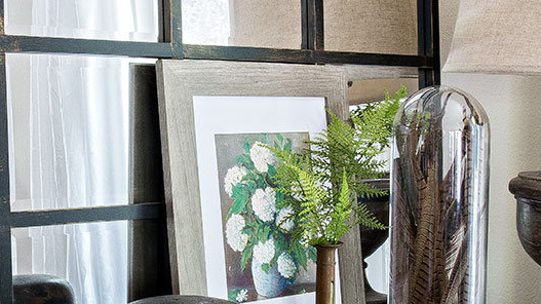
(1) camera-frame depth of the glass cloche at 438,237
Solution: about 5.5 feet
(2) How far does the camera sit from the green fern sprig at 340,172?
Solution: about 5.7 feet
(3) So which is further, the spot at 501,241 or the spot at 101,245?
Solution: the spot at 501,241
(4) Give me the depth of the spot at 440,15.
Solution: about 6.9 feet
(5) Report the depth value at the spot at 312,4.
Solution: about 6.1 feet
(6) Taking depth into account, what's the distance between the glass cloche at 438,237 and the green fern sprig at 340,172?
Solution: about 0.5 feet
